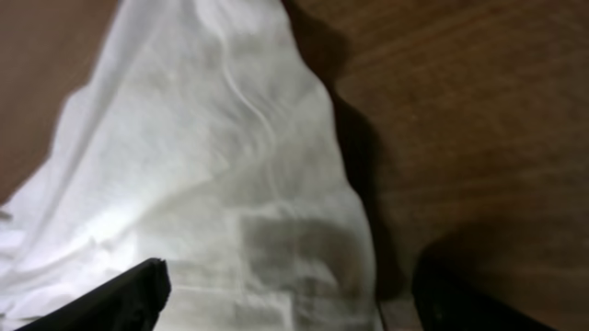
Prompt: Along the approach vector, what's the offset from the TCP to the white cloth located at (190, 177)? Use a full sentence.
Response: Moving straight along its axis, the tool tip reaches the level of the white cloth after 45 millimetres.

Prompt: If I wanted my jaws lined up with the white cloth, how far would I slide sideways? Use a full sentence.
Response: In the left-right direction, the white cloth is displaced from the claw by 44 millimetres left.

